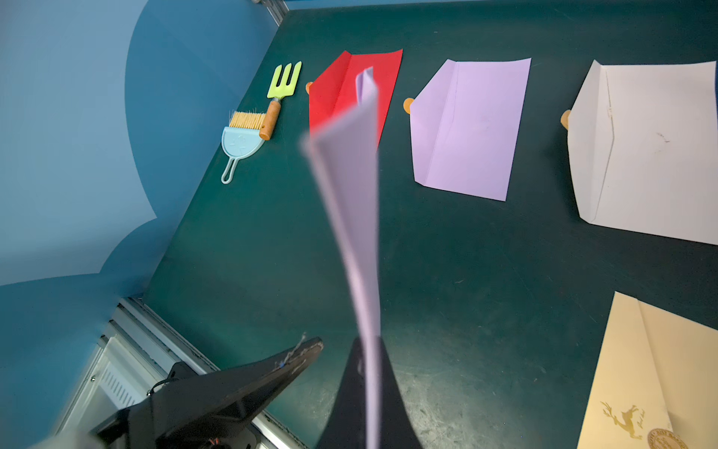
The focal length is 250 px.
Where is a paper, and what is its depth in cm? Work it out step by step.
Position in the image: (641, 119)
Endpoints: (643, 65), (643, 232)
Size in the image = 232 - 65 = 167 px
Real size ~ 22.2 cm
Depth = focal length * real size / size in the image = 250 * 22.2 / 167 = 33.2 cm
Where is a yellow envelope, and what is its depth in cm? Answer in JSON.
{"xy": [654, 388], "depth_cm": 25.0}
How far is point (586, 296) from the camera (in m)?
0.29
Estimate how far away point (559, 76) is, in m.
0.38
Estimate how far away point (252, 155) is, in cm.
53.5
